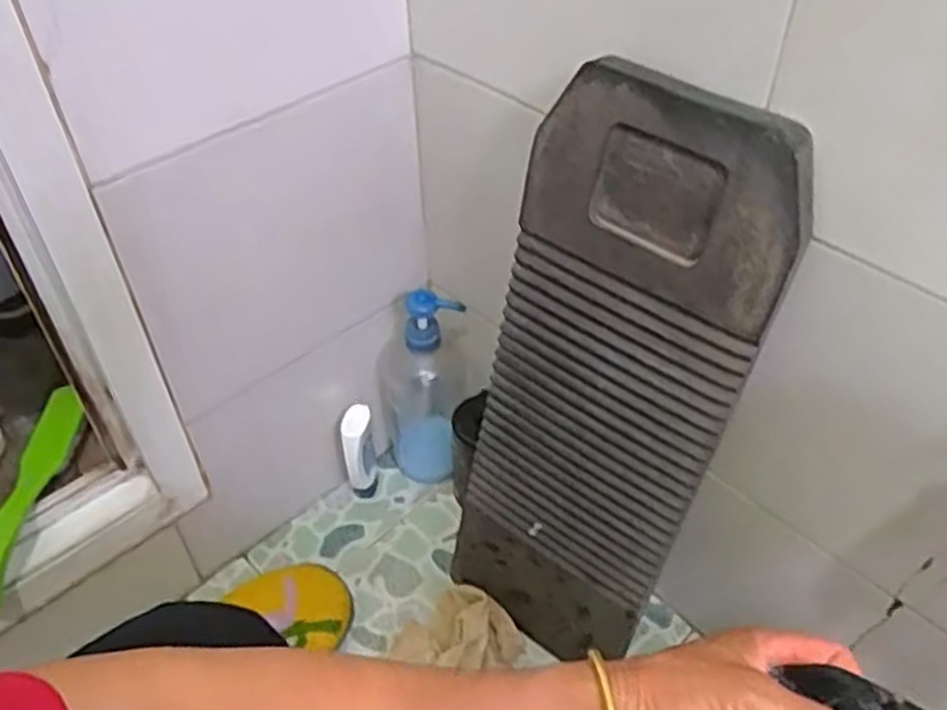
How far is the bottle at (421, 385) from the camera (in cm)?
87.7
